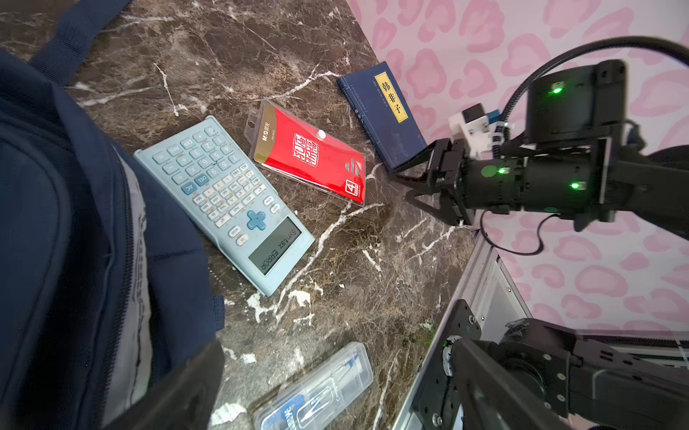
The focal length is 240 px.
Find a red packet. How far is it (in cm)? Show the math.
Pixel: (293, 148)
Edge pixels: (246, 124), (365, 183)
Size in pixels = sqrt((365 - 246)**2 + (183 - 124)**2) = 133 px
Physical size ~ 17.5 cm
Depth = focal length * physical size / size in pixels = 240 * 17.5 / 133 = 31.6 cm
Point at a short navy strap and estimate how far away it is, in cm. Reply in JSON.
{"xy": [61, 57], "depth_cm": 19.6}
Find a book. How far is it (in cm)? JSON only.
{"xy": [369, 87], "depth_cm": 43.6}
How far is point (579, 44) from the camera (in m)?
0.374
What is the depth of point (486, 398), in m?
0.075
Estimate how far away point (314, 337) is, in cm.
25.8
